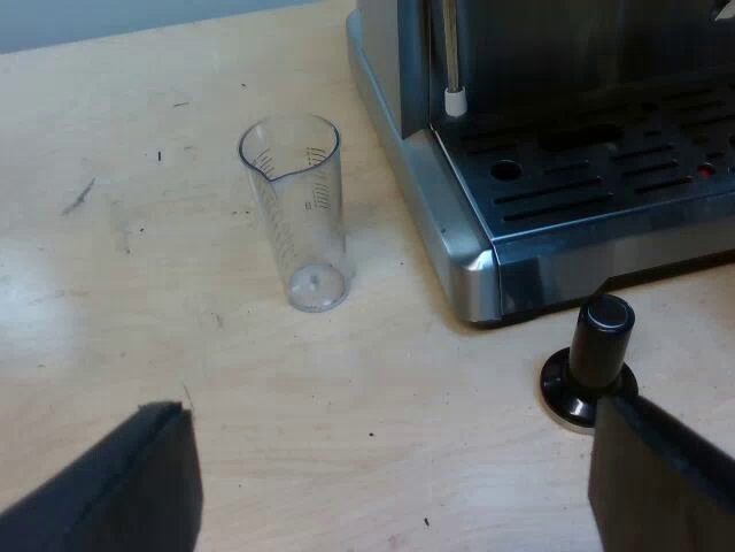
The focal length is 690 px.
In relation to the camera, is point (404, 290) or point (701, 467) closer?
point (701, 467)

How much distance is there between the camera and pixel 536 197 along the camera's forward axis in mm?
400

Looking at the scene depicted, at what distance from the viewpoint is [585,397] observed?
35.7 cm

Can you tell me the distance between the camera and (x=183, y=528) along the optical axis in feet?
0.36

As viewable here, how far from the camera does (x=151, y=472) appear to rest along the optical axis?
0.10 metres

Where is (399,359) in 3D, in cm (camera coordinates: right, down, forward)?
(1.3, 3.8, 40.0)

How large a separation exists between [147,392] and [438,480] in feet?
0.56

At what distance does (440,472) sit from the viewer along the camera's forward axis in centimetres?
35.4

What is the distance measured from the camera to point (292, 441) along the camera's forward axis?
14.57 inches

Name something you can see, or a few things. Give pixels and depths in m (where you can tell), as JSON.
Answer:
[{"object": "espresso machine", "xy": [551, 150], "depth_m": 0.430}, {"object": "black knob", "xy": [594, 358], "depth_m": 0.336}, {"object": "clear measuring glass", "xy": [300, 211]}]

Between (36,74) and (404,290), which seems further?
(36,74)

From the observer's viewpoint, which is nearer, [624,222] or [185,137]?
[624,222]

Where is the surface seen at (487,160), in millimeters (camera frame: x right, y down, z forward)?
(67, -81, 423)

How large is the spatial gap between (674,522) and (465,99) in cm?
35.1

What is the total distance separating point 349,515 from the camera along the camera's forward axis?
0.34 m

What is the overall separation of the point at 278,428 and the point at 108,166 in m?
0.28

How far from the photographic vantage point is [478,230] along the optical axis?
0.39 m

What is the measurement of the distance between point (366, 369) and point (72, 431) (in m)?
0.16
